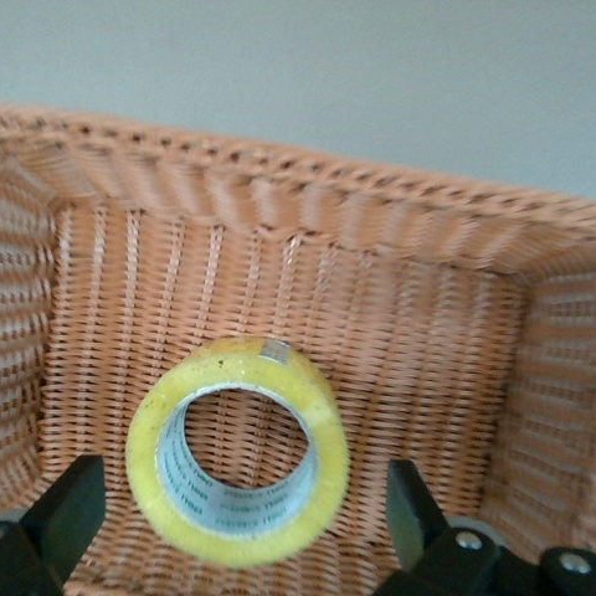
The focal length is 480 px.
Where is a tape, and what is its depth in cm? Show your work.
Pixel: (230, 527)
Opposite edges: (129, 482), (340, 425)
Size in the image = sqrt((340 - 129)**2 + (482 - 425)**2) = 219 px
Real size ~ 11.0 cm
Depth = focal length * real size / size in the image = 480 * 11.0 / 219 = 24.1 cm
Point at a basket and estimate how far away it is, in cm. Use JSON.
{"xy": [476, 319], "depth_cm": 28.0}
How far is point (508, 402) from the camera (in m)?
0.279
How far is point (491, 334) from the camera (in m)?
0.280
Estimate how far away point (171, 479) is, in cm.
25.4
